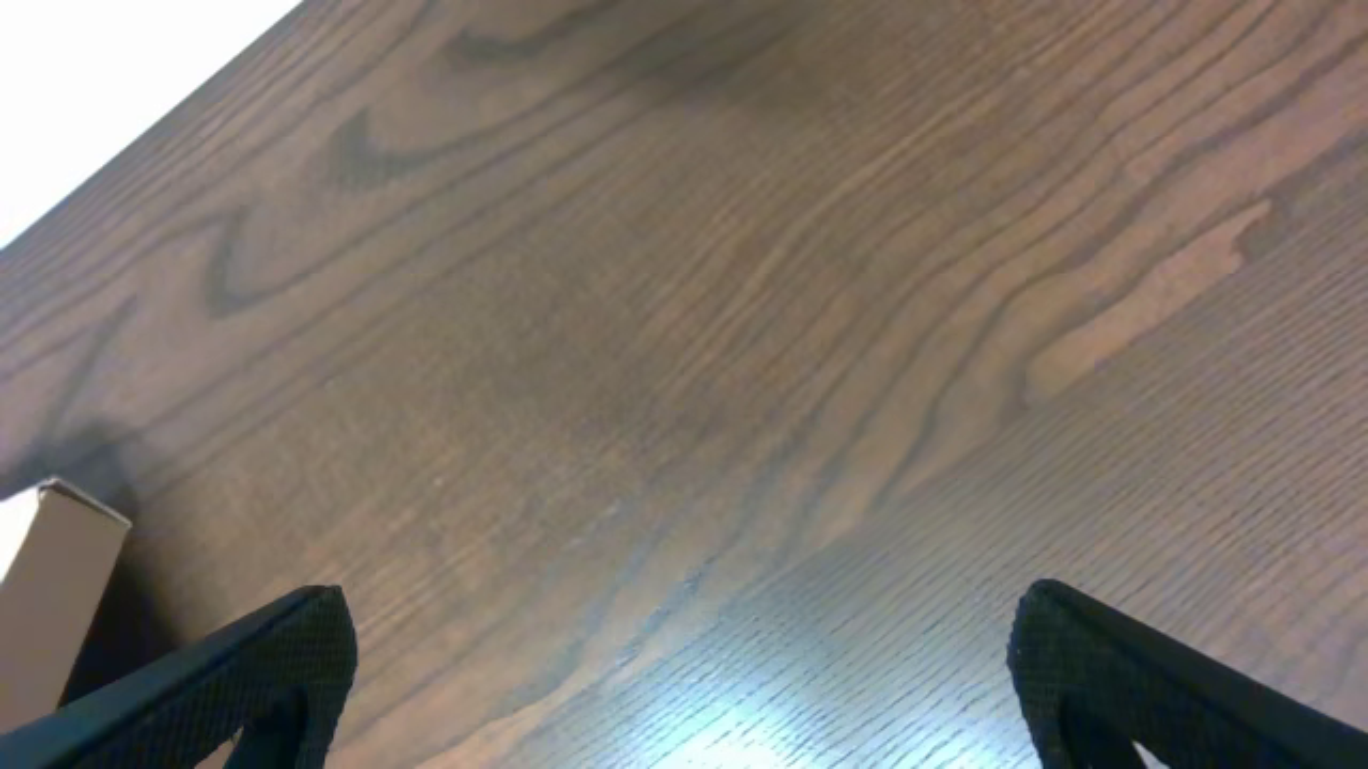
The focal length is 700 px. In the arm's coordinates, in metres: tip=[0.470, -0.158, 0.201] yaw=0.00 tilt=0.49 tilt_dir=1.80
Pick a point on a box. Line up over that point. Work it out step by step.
Box: at (65, 532)
Going straight down, the gripper lands at: (740, 485)
Offset right in the picture: about -0.297 m
Offset up in the picture: about -0.022 m
Picture right, in the arm's axes = (cos(yaw), sin(yaw)) = (cos(0.00), sin(0.00)) = (1.000, 0.000)
Picture up, in the arm's axes = (-sin(yaw), cos(yaw)) = (0.000, 1.000)
Move = offset right * picture right + offset up * picture up = -0.297 * (1.000, 0.000) + (-0.022) * (0.000, 1.000) = (-0.297, -0.022) m
New position = tip + move = (0.470, -0.158) + (-0.297, -0.022) = (0.173, -0.180) m
Length of the move = sqrt((-0.297)^2 + (-0.022)^2) = 0.298 m
Already lined up (within 0.02 m)? 0.298 >= 0.02, so no
